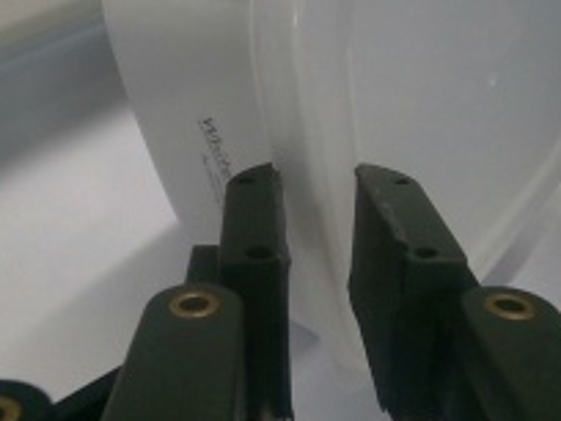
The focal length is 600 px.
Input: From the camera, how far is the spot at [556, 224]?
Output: I'd estimate 23.7 cm.
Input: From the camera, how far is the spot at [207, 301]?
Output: I'd estimate 7.5 cm.
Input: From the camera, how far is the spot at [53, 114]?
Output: I'd estimate 20.8 cm.
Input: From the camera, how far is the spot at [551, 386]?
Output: I'd estimate 6.1 cm.
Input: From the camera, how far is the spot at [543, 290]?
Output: I'd estimate 21.7 cm.
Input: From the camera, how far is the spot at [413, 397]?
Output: I'd estimate 8.7 cm.
